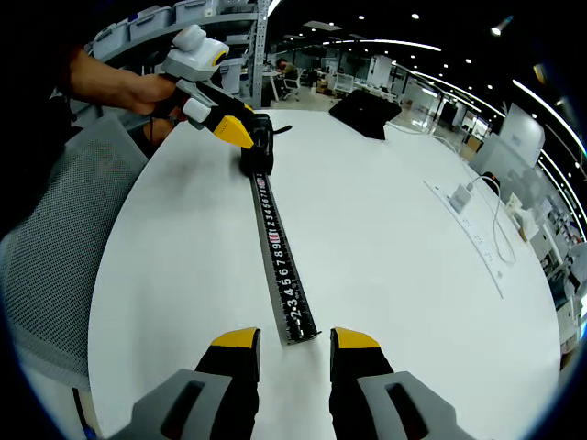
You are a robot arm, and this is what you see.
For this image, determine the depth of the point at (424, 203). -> Roughly 0.296 metres
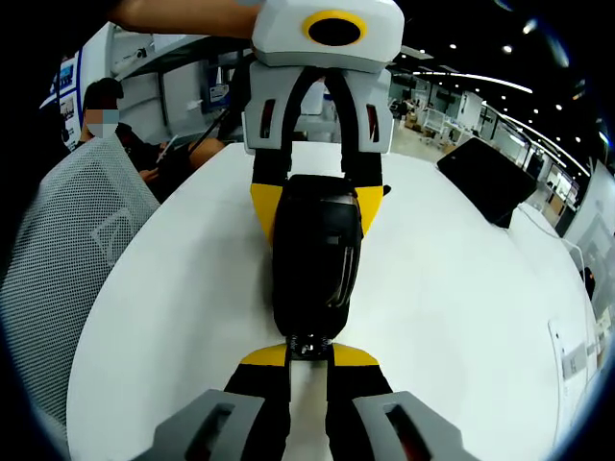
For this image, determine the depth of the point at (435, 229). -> Roughly 0.230 metres
